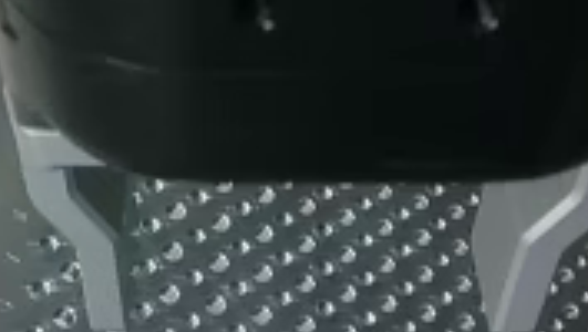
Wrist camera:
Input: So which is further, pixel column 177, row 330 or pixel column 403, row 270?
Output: pixel column 403, row 270
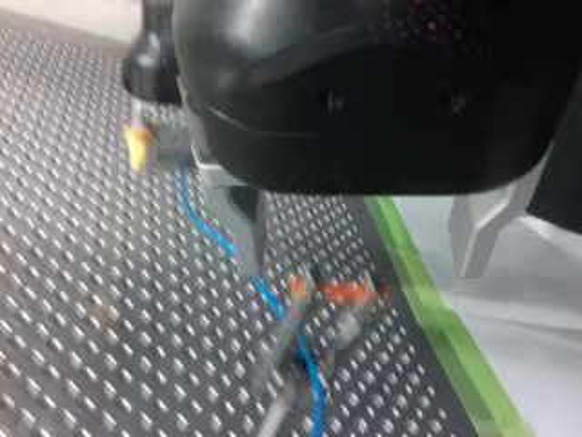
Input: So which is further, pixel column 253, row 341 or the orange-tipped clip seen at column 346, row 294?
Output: pixel column 253, row 341
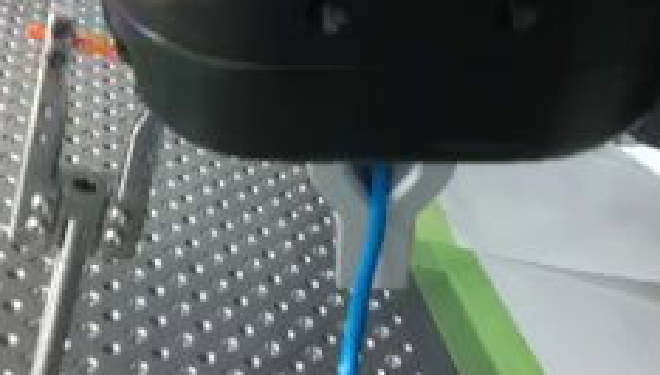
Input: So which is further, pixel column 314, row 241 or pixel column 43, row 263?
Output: pixel column 314, row 241
